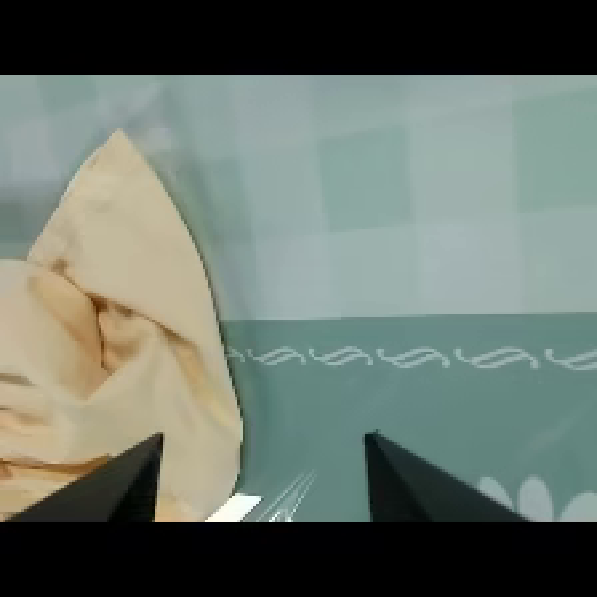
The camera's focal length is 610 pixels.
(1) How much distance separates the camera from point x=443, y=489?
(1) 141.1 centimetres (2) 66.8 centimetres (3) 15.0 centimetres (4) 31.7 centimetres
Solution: 3
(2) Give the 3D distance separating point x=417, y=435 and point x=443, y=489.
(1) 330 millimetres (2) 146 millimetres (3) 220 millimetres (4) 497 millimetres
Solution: 2
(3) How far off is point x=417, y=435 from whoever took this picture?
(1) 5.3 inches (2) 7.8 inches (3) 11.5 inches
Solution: 3
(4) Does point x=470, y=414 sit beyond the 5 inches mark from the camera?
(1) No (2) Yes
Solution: 2
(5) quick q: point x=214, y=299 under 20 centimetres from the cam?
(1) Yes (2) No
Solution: 2
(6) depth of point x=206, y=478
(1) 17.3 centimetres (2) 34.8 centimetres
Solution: 2
